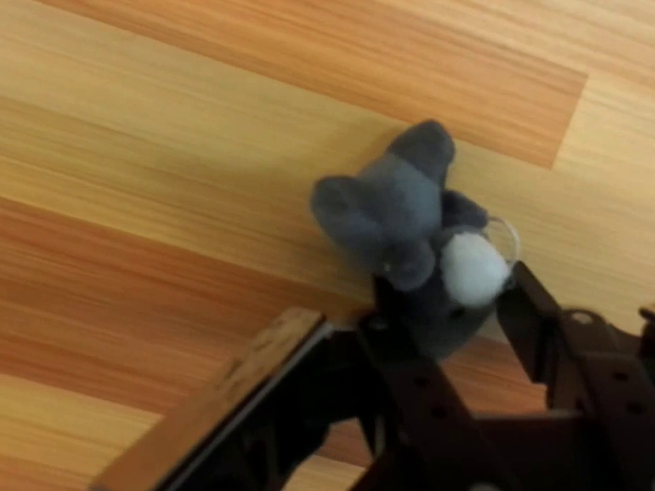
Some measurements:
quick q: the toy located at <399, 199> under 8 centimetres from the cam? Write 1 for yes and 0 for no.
0
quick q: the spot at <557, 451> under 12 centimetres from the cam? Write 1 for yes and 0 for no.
1
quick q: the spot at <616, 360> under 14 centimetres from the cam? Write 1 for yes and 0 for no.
1
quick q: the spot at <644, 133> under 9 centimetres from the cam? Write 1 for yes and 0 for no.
0
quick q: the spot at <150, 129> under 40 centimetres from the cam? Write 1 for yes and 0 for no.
1
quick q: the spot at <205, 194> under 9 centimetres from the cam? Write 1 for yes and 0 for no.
0
